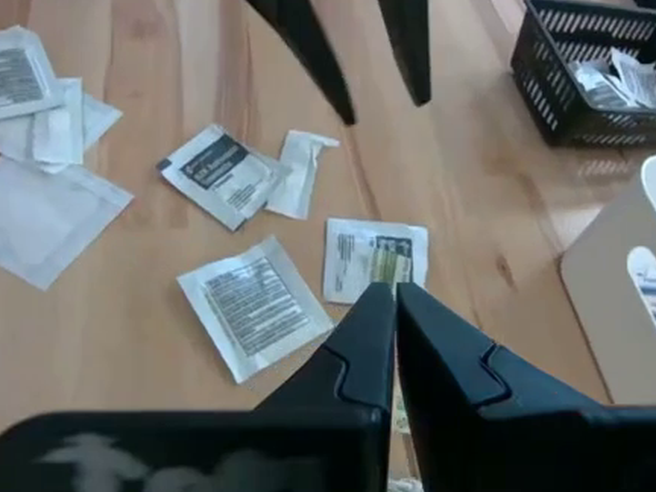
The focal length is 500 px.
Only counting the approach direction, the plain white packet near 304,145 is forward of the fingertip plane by 19.5 centimetres.
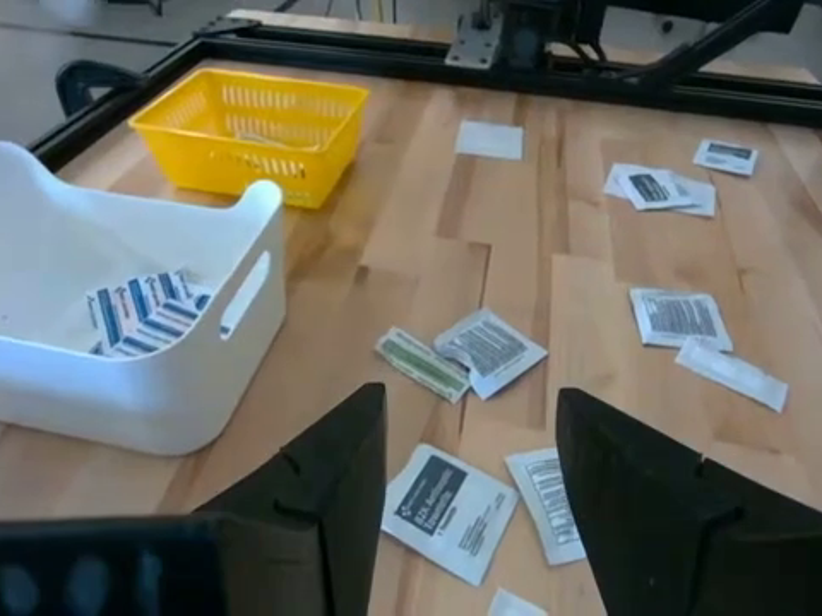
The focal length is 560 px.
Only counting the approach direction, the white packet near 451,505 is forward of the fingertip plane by 11.4 centimetres.
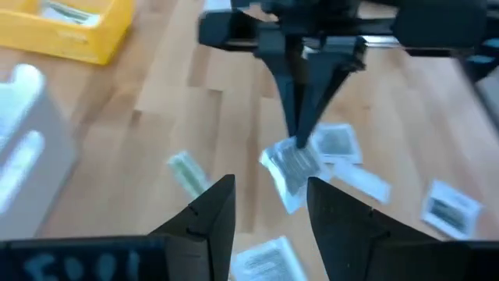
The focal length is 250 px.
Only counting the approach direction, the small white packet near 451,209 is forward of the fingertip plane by 11.9 centimetres.
